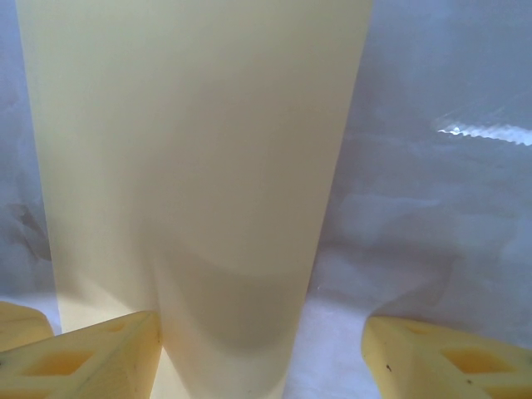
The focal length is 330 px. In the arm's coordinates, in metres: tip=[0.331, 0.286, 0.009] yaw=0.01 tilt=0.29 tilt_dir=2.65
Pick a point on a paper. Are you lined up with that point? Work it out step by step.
Paper: at (192, 165)
Where the gripper would land: (269, 323)
Offset right in the picture: about -0.020 m
Offset up in the picture: about 0.045 m
Picture right, in the arm's axes = (cos(yaw), sin(yaw)) = (cos(0.01), sin(0.01)) = (1.000, 0.010)
Picture up, in the arm's axes = (-sin(yaw), cos(yaw)) = (-0.010, 1.000)
Move = offset right * picture right + offset up * picture up = -0.020 * (1.000, 0.010) + 0.045 * (-0.010, 1.000) = (-0.020, 0.045) m
New position = tip + move = (0.331, 0.286) + (-0.020, 0.045) = (0.311, 0.331) m
Length of the move = sqrt((-0.020)^2 + 0.045^2) = 0.049 m
Lined up (within 0.02 m)? 0.049 >= 0.02, so no
